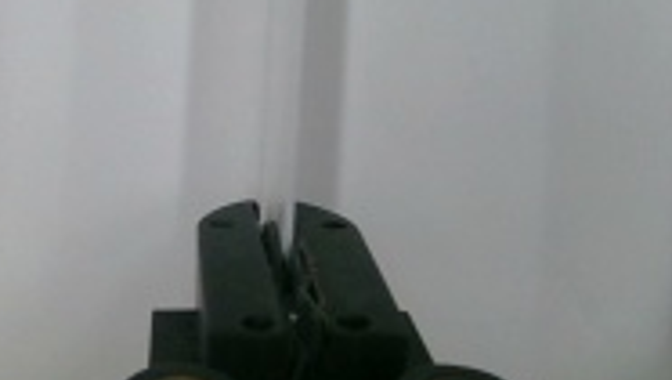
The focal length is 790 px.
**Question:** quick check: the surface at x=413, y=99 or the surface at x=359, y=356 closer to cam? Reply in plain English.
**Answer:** Checking the surface at x=413, y=99 against the surface at x=359, y=356, the one with less depth is the surface at x=359, y=356.

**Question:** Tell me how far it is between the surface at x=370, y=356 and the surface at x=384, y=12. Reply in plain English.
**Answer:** The surface at x=384, y=12 lies at a distance from the surface at x=370, y=356 of about 0.128m.

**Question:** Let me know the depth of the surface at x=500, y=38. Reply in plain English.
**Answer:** The scene depth at the surface at x=500, y=38 is 0.195m.

